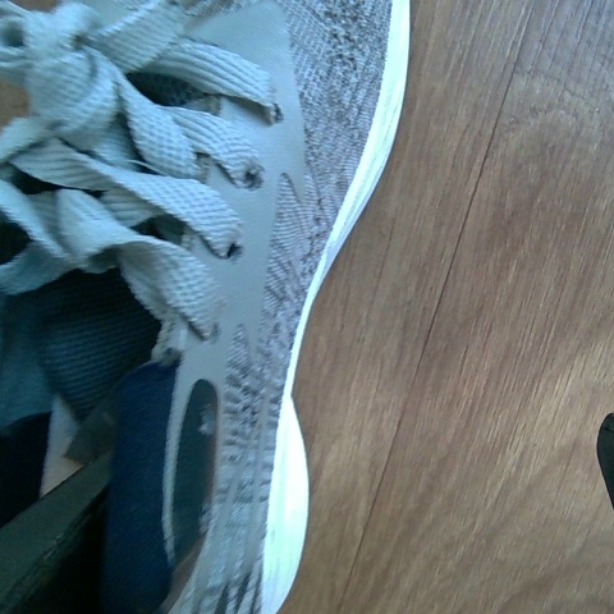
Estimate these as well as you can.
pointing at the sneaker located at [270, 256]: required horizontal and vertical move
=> left 21 mm, up 33 mm
